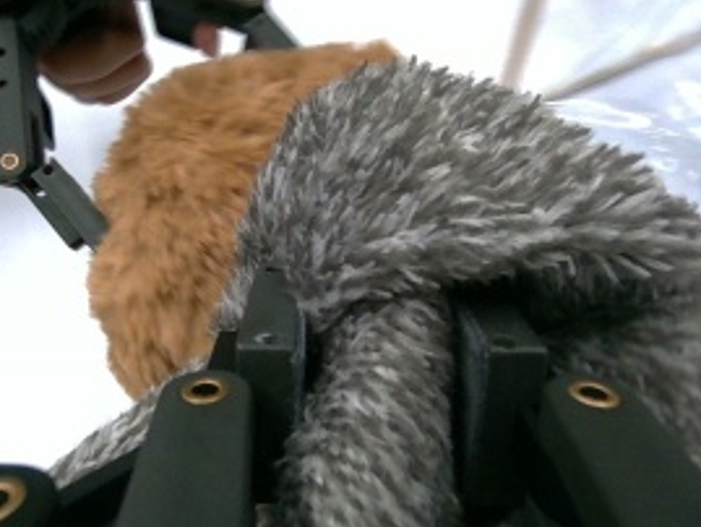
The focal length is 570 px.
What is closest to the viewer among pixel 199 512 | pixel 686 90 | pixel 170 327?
pixel 199 512

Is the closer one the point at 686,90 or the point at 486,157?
the point at 486,157

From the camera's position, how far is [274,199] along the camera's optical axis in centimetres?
9.5

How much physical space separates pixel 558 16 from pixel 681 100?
0.110 metres

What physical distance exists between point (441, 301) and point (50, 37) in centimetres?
16.6

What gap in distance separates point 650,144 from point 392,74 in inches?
10.24

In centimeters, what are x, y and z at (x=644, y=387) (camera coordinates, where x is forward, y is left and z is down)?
(8.6, -4.3, 1.8)

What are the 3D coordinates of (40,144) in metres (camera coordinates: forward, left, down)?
(0.163, 0.093, -0.036)

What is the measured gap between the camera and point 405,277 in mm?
81

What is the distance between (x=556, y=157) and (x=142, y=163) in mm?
113

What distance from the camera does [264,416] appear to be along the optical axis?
73 mm

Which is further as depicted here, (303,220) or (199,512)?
(303,220)

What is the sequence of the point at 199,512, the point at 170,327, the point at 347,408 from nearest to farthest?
1. the point at 199,512
2. the point at 347,408
3. the point at 170,327

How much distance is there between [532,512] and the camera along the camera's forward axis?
0.071 m

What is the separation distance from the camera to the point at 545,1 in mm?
268

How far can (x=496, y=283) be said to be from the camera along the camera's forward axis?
88mm

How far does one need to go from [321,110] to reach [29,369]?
0.222m

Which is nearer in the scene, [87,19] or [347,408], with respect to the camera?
[347,408]

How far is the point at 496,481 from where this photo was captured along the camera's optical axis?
0.251 feet

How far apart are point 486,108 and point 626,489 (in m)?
0.060

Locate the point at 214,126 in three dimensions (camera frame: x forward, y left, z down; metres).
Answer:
(0.155, 0.038, -0.038)

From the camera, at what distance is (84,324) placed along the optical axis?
264mm

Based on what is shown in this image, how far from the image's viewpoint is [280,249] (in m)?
0.092
